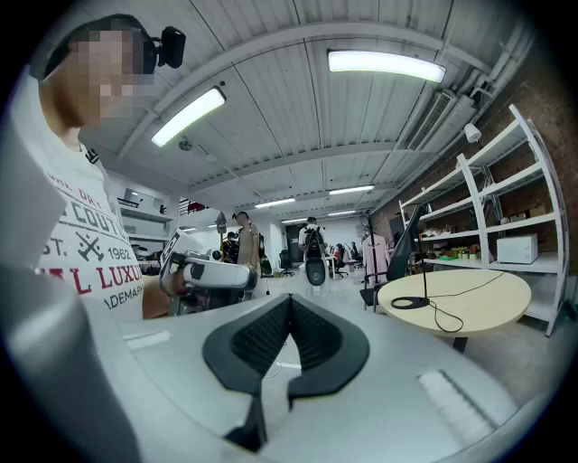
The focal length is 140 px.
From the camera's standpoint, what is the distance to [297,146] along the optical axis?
7.302 feet

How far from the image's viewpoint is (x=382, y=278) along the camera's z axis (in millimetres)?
2450

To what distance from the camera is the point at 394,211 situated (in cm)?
415.0

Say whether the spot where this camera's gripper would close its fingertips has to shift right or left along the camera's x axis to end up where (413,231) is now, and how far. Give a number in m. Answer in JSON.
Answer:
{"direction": "right", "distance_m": 0.636}

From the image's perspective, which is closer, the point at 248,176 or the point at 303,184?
the point at 248,176

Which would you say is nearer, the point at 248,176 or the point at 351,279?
the point at 248,176

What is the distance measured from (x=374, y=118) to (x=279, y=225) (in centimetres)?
482.0

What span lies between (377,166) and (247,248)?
3517mm

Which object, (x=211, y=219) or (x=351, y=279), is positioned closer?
(x=351, y=279)

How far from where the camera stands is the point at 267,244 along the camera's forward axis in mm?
5299

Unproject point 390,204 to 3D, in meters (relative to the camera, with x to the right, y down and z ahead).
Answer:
(3.667, -0.904, 4.365)

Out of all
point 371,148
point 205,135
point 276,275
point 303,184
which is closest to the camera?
point 205,135

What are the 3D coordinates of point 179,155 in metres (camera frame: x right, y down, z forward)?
(-2.055, -1.352, 1.875)

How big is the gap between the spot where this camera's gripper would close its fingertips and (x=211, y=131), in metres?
2.45

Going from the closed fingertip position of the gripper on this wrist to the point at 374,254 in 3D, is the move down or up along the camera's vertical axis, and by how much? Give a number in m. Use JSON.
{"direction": "down", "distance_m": 0.454}

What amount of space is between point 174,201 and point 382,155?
4.92m

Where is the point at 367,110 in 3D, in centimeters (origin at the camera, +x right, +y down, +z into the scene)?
(107.6, -169.3, 142.4)

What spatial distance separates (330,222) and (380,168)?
2.67 meters

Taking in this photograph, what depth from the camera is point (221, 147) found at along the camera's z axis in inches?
78.94

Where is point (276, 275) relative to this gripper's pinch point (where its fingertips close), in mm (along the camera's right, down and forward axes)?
(-609, 1840, 5273)

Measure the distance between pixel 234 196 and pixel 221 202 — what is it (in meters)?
0.65

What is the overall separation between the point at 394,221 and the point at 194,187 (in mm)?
5853

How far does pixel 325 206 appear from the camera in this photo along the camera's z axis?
5.31 m

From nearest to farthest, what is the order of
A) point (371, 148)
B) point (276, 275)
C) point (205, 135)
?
point (205, 135)
point (371, 148)
point (276, 275)

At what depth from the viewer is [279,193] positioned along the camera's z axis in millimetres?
4216

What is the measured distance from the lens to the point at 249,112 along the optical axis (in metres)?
1.44

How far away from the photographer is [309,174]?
3225mm
